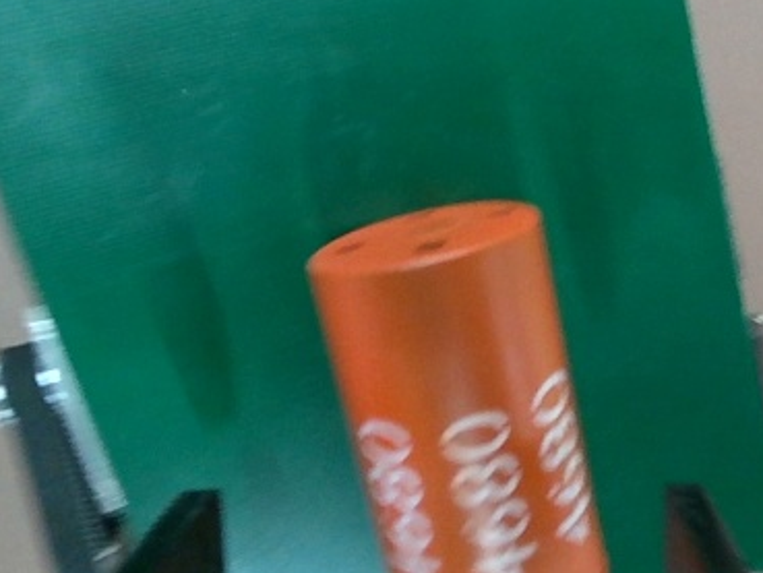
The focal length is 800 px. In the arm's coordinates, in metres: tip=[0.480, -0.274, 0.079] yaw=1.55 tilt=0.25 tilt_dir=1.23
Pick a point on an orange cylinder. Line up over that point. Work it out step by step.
Orange cylinder: at (462, 427)
Where the gripper would land: (448, 510)
Gap right in the picture ≈ -0.001 m
Gap up in the picture ≈ 0.027 m
Picture right, in the arm's axes = (cos(yaw), sin(yaw)) = (cos(1.55), sin(1.55)) = (0.021, 1.000)
Picture up, in the arm's axes = (-sin(yaw), cos(yaw)) = (-1.000, 0.021)
Move = gap right × picture right + gap up × picture up = -0.001 × (0.021, 1.000) + 0.027 × (-1.000, 0.021) = (-0.027, 0.000) m
Target = tip + move = (0.480, -0.274) + (-0.027, 0.000) = (0.453, -0.274) m
Length of the move = √((-0.027)² + 0.000²) = 0.027 m
Lined up already (within 0.02 m)? 0.027 ≥ 0.02, so no
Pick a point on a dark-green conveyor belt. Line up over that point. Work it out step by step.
Dark-green conveyor belt: at (350, 13)
Where the gripper would land: (448, 510)
Gap right in the picture ≈ -0.014 m
Gap up in the picture ≈ 0.101 m
Picture right, in the arm's axes = (cos(yaw), sin(yaw)) = (cos(1.55), sin(1.55)) = (0.021, 1.000)
Picture up, in the arm's axes = (-sin(yaw), cos(yaw)) = (-1.000, 0.021)
Move = gap right × picture right + gap up × picture up = -0.014 × (0.021, 1.000) + 0.101 × (-1.000, 0.021) = (-0.101, -0.012) m
Target = tip + move = (0.480, -0.274) + (-0.101, -0.012) = (0.379, -0.286) m
Length of the move = √((-0.101)² + (-0.012)²) = 0.102 m
Lined up already (within 0.02 m)? 0.102 ≥ 0.02, so no
